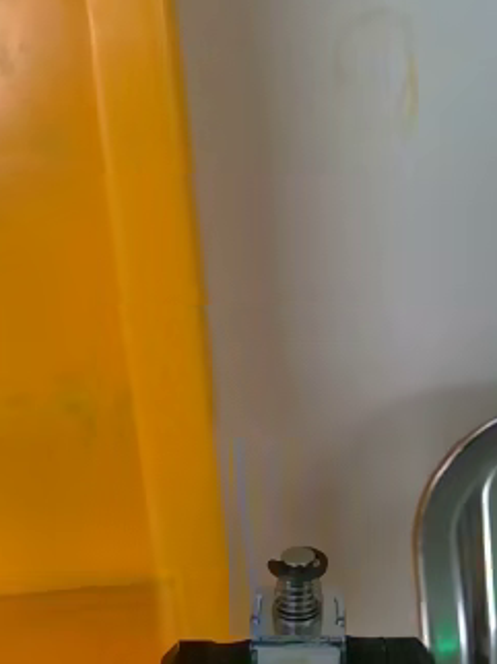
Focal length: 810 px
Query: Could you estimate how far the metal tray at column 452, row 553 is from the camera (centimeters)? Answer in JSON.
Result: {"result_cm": 22.4}
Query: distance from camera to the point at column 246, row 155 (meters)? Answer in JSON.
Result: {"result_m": 0.226}
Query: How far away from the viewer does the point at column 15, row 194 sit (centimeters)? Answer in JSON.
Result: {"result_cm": 22.8}
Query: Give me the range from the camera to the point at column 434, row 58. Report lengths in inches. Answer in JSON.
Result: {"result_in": 8.5}
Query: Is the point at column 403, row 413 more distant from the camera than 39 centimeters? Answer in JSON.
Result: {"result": false}
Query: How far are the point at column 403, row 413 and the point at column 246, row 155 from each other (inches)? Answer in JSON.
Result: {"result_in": 3.6}
